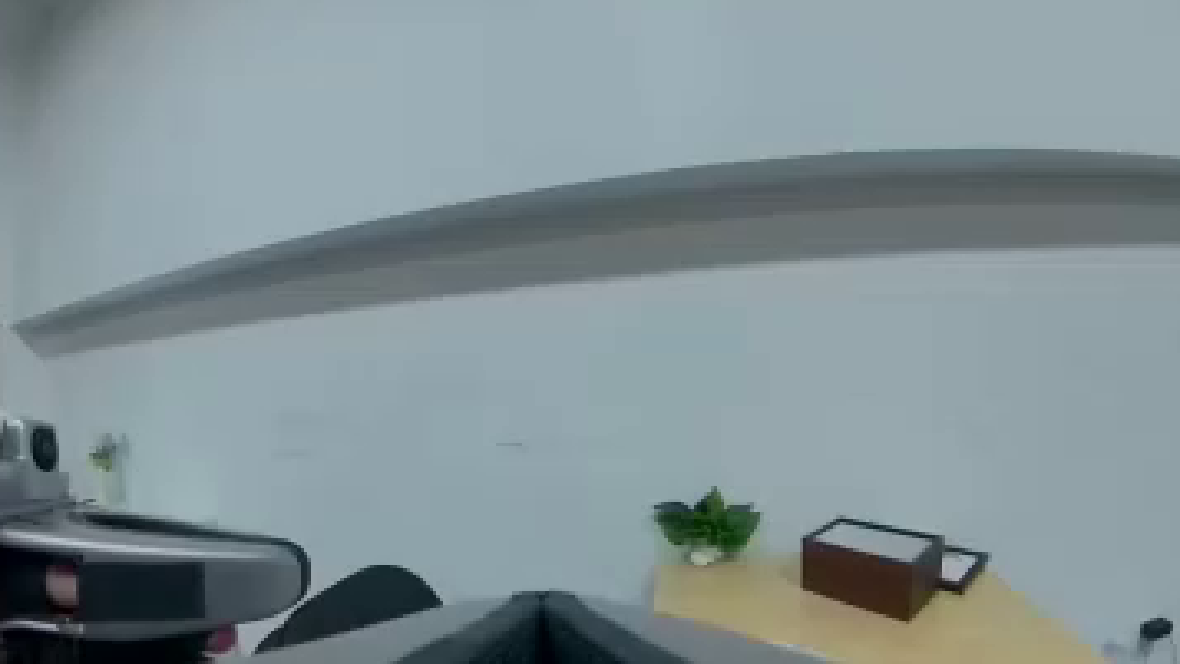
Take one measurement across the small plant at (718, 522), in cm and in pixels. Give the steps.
Actual span ≈ 18.1 cm
Endpoints: (668, 538), (754, 512)
Apparent span = √((754 - 668)² + (538 - 512)²) = 90 px
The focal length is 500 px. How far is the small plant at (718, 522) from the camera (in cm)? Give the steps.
Depth = focal length × actual span / apparent span = 500 × 18.1 / 90 = 100.6 cm
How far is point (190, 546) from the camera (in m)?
0.14
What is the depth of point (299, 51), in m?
1.11
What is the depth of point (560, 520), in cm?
106.9
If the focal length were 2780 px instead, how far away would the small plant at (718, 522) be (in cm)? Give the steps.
Depth = focal length × actual span / apparent span = 2780 × 18.1 / 90 = 559.1 cm
